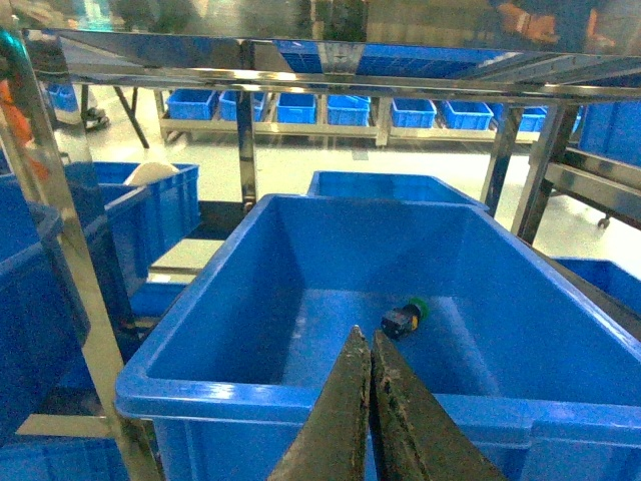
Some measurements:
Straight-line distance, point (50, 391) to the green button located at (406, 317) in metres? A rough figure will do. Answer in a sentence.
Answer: It's about 0.45m.
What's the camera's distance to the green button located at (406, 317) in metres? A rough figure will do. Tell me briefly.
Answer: 0.57m or so.
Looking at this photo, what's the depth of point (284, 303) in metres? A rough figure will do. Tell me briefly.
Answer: About 0.66m.
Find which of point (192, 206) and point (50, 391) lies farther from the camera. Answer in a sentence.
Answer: My answer is point (192, 206).
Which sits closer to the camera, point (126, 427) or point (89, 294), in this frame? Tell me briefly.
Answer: Point (89, 294), by the look of it.
